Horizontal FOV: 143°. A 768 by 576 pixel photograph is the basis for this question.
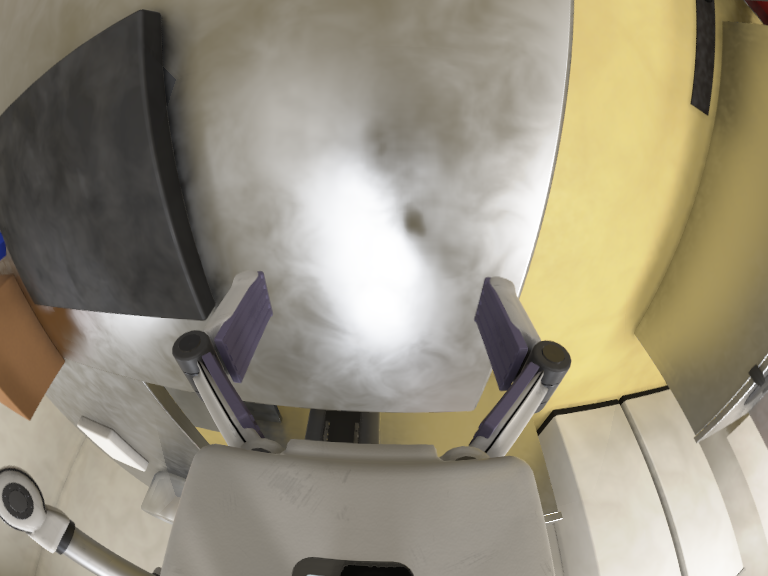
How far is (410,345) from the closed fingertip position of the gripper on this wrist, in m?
0.208

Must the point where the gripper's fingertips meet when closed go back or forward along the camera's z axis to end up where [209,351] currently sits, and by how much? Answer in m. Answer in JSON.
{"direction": "back", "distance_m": 0.046}

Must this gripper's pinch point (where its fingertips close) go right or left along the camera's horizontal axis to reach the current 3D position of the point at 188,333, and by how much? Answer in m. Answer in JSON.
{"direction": "left", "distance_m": 0.064}

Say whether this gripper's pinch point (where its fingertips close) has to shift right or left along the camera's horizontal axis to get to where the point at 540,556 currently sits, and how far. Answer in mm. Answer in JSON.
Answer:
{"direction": "right", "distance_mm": 31}

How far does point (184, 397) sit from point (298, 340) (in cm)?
151.4

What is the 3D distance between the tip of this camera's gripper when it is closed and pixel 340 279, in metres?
0.151

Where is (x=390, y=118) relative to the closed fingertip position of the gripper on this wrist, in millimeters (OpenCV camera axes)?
(10, -126, 64)

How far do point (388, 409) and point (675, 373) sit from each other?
5.882ft

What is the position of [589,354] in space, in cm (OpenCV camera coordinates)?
(131.2, 42.5, 163.5)

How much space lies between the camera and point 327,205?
241 millimetres

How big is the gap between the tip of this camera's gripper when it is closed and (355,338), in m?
0.200

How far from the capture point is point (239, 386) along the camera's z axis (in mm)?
391

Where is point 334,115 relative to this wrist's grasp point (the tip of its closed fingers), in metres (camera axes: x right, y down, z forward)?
(-0.031, -0.129, 0.062)

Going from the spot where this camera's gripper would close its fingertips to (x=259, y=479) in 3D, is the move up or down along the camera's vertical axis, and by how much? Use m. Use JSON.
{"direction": "down", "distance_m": 0.032}

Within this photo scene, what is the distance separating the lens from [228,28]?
0.151m

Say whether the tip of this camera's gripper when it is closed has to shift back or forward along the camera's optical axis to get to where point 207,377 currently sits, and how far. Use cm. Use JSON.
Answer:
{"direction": "back", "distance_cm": 5.6}

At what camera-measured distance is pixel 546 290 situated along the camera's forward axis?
1345mm

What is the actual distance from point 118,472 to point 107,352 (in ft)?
13.293

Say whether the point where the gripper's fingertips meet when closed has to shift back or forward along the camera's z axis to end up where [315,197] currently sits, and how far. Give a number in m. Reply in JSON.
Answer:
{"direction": "forward", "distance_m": 0.101}

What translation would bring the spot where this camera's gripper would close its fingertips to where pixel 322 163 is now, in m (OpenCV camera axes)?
(-0.042, -0.099, 0.084)
